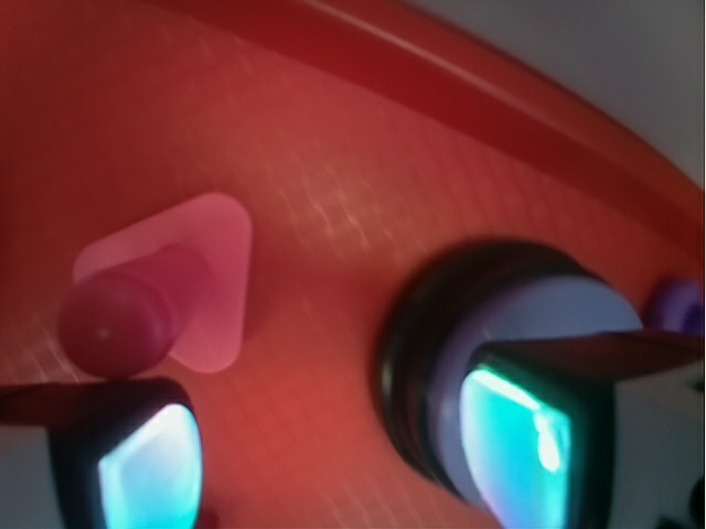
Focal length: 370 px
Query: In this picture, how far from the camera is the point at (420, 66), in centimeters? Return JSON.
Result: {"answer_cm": 9.4}
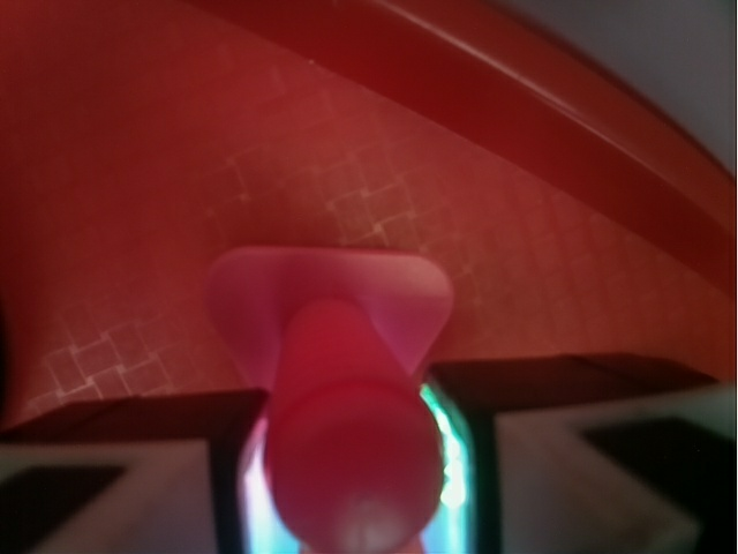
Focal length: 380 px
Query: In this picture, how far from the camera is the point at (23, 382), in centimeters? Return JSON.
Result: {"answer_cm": 7.1}
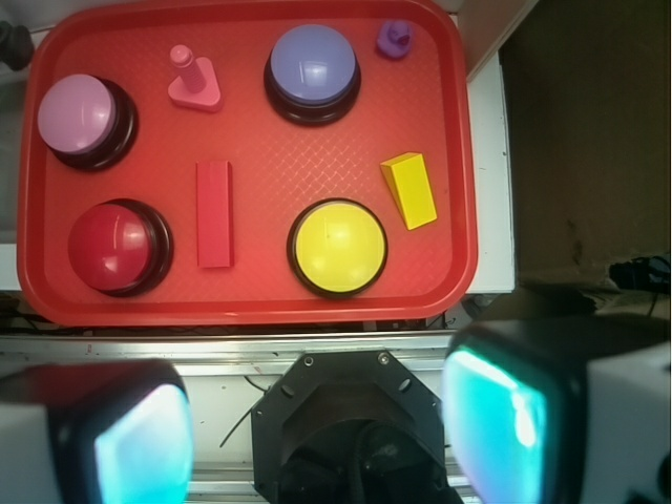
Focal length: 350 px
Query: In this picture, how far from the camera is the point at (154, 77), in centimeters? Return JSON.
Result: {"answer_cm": 30.3}
